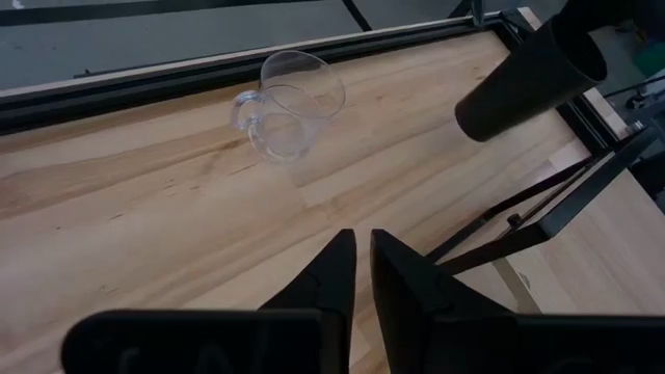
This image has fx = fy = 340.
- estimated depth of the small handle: 26.5 cm
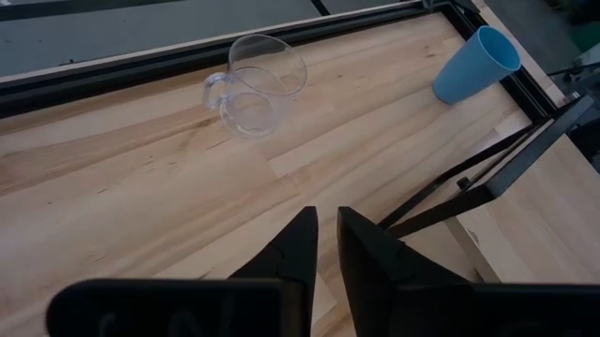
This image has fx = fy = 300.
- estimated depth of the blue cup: 40.8 cm
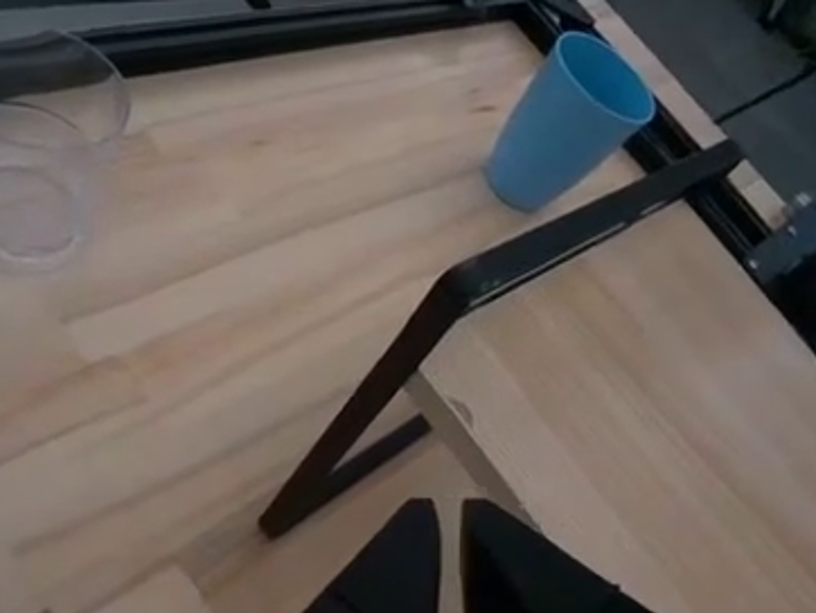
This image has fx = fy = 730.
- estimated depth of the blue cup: 44.7 cm
